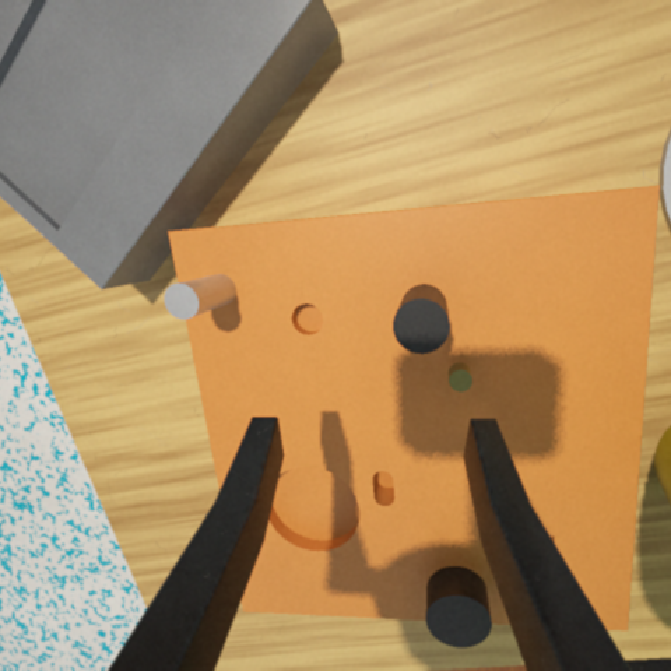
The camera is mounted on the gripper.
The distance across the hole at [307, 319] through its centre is 0.6 in.
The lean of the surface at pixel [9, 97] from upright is 90°.
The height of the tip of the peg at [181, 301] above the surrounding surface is 1.2 in.
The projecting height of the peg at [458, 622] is 0.7 in.
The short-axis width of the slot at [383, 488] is 0.4 in.
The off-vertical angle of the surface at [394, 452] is 90°.
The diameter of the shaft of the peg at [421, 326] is 0.7 in.
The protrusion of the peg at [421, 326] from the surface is 1.4 in.
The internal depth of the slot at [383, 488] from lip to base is 0.6 in.
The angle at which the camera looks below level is 70°.
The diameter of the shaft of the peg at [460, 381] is 0.4 in.
